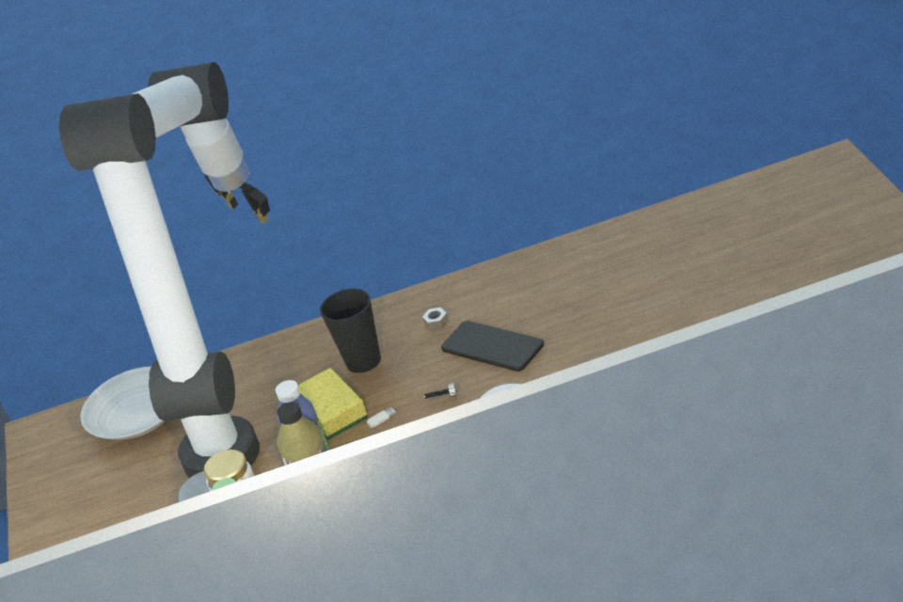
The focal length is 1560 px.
Prompt: Tell me how far into the scene the bowl at (121,407) sits, measured from the camera. Measure in feet. Answer in a sentence.
Response: It's roughly 7.7ft from the lens.

Prompt: Tell me how far into the scene the bolt at (443,391) sits, measured from the camera. Measure in feet. Answer in a sentence.
Response: It's roughly 7.2ft from the lens.

Prompt: Tell me how far into the scene the USB stick at (380,418) sits, measured from the camera. Measure in feet. Answer in a sentence.
Response: It's roughly 7.2ft from the lens.

